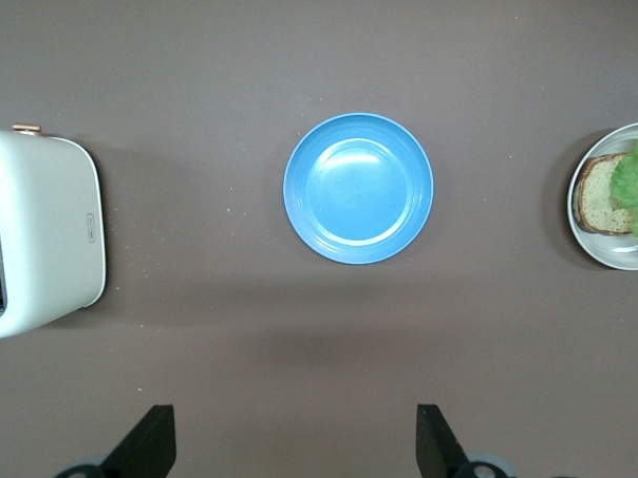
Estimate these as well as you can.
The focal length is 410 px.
Measured left/right from the fingertips, the blue plate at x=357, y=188 sits 56 millimetres to the right.
The straight-line distance between the gripper tips and the toaster is 409 millimetres.
Only counting the approach direction, the blue plate is forward of the fingertip plane by 409 millimetres.
